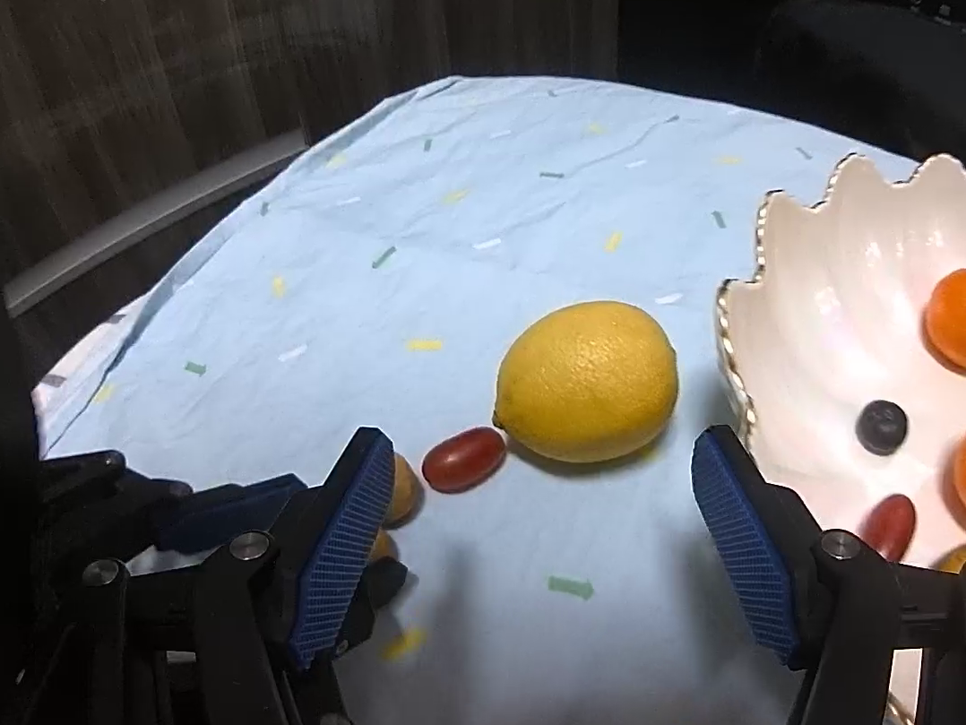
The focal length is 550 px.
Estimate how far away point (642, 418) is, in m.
0.167
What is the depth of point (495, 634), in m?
0.145
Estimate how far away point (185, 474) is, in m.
0.181
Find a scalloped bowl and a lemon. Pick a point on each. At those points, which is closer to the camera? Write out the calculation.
Scalloped bowl: pixel (830, 263), depth ~ 20.8 cm
Lemon: pixel (586, 380), depth ~ 16.4 cm
Depths: 16.4 < 20.8
Closer to the camera: lemon
